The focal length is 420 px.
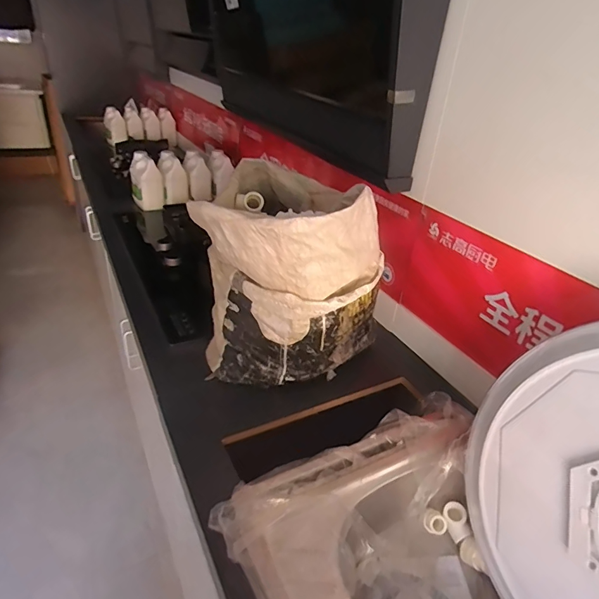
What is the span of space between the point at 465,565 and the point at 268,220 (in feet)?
1.96

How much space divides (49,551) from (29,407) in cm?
69.4

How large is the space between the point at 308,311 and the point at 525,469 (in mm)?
347

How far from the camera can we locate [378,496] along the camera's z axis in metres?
0.62

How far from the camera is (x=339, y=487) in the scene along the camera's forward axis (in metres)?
0.59

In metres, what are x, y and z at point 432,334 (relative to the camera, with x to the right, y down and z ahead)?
(0.272, 0.070, 0.864)

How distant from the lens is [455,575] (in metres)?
0.63

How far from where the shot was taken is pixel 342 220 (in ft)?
1.74

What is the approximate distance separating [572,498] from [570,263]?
43.3 centimetres

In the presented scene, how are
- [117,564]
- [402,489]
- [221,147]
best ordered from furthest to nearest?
1. [221,147]
2. [117,564]
3. [402,489]

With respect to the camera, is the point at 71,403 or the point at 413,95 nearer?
the point at 413,95

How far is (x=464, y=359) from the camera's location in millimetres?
805

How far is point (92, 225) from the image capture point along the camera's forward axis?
1.86m

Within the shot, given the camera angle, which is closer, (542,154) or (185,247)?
(542,154)

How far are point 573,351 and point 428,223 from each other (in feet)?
1.16

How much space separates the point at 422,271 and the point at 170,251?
65.1cm

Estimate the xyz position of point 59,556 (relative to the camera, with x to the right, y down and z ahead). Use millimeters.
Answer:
(-723, 774, 1275)

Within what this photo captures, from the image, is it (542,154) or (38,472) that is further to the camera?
(38,472)

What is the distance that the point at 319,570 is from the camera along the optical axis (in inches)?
19.31

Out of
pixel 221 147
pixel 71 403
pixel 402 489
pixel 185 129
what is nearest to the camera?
pixel 402 489

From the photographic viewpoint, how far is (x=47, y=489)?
144.5 cm

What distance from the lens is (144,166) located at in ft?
4.43

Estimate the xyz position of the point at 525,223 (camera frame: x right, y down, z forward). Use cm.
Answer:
(41.6, -13.9, 77.9)
